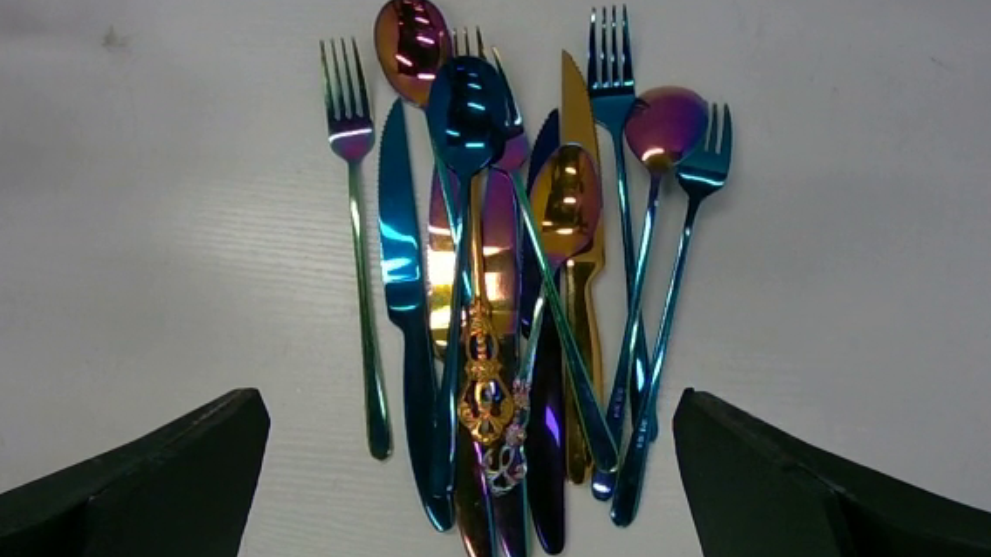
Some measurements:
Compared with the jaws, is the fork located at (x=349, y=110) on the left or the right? Left
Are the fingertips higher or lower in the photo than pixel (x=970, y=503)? Higher
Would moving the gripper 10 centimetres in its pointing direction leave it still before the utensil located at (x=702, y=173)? Yep
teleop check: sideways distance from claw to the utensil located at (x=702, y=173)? Right: 11.0 centimetres
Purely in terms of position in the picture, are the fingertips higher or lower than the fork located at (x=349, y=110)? Lower
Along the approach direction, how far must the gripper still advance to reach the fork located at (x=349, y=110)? ~22.9 centimetres
